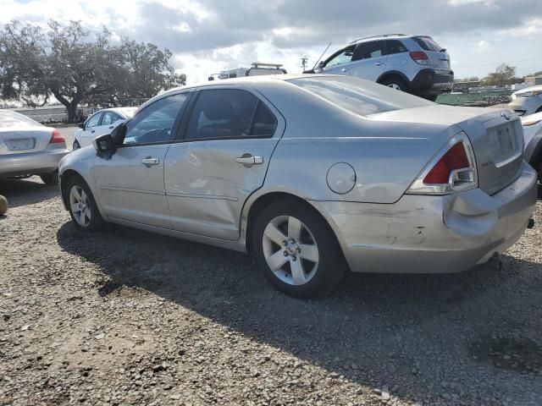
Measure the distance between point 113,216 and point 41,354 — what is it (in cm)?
214

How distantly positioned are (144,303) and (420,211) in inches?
84.1

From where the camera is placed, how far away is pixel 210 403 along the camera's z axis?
2.33m

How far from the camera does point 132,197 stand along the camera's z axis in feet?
14.6

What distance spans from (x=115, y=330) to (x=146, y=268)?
44.0 inches

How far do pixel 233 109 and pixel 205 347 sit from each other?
6.14ft

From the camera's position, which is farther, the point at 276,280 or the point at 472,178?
the point at 276,280

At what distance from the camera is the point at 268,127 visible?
3396 mm

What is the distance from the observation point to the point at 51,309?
3467mm

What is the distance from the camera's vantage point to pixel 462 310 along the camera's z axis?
121 inches

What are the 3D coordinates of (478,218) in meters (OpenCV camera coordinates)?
(1.24, 0.09, 2.73)

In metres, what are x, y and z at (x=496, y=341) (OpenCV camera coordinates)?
(1.34, 0.82, 2.71)

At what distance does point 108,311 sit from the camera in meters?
3.37

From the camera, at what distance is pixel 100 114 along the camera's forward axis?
11938 mm

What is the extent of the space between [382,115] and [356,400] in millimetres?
1823

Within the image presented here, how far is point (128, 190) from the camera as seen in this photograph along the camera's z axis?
4.47 metres

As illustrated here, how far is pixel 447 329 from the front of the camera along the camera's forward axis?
2867mm

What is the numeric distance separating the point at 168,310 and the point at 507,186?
2.53 meters

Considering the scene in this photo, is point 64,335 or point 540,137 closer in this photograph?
point 64,335

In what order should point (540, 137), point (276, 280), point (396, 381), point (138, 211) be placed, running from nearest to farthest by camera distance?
1. point (396, 381)
2. point (276, 280)
3. point (138, 211)
4. point (540, 137)

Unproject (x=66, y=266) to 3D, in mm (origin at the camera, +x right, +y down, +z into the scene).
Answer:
(-1941, 599, 4328)

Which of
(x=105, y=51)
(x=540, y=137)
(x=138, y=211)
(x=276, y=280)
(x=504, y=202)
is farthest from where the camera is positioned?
(x=105, y=51)

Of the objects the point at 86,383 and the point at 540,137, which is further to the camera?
the point at 540,137
